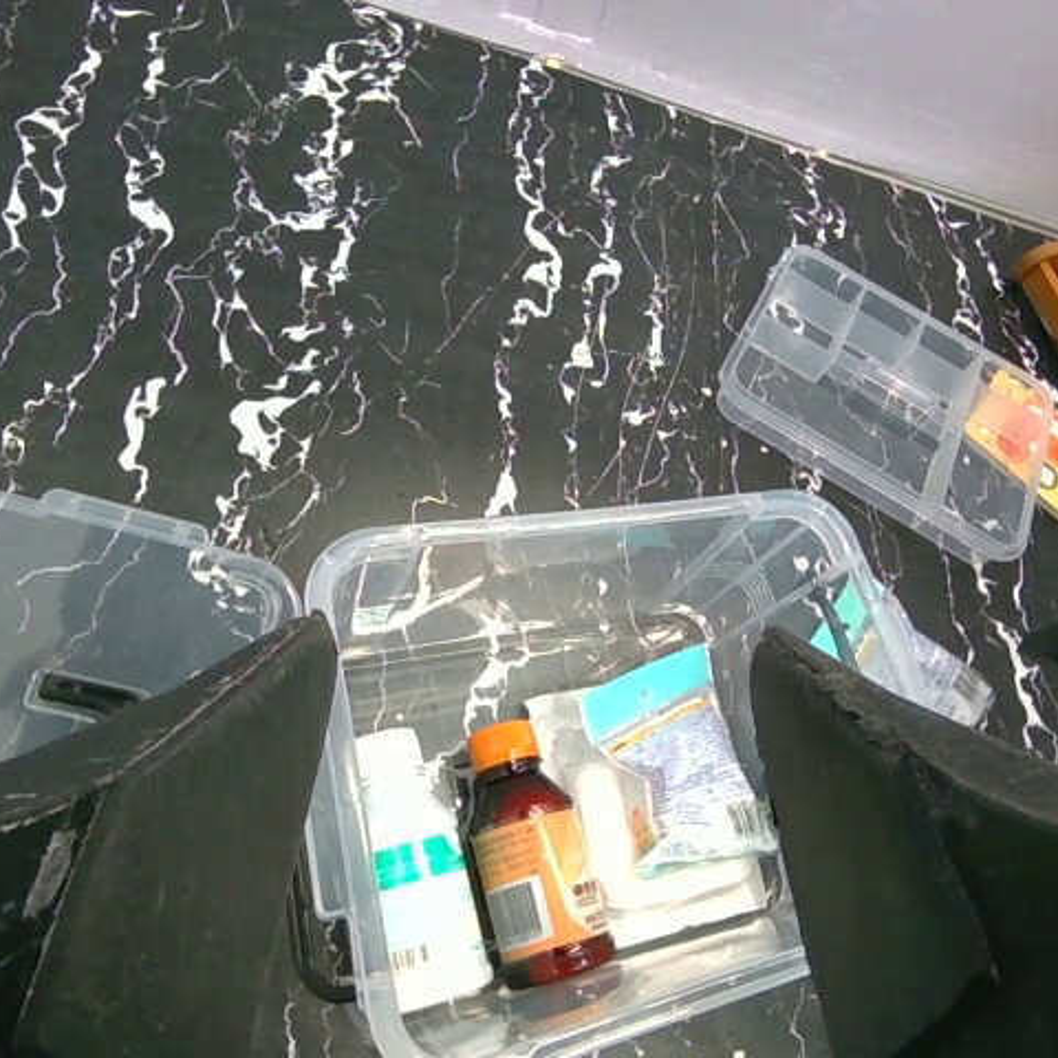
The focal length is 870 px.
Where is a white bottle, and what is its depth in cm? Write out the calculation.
Position in the image: (439, 964)
Opposite edges: (386, 729), (448, 1000)
Size in the image = sqrt((448 - 386)**2 + (1000 - 729)**2) = 278 px
True size ~ 9.9 cm
Depth = focal length * true size / size in the image = 870 * 9.9 / 278 = 31.0 cm
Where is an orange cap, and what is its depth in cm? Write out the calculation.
Position in the image: (503, 743)
Opposite edges: (468, 753), (534, 735)
Size in the image = sqrt((534 - 468)**2 + (753 - 735)**2) = 68 px
True size ~ 2.8 cm
Depth = focal length * true size / size in the image = 870 * 2.8 / 68 = 35.8 cm
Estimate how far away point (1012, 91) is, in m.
0.649
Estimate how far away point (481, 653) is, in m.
0.405
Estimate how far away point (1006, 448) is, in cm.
56.8
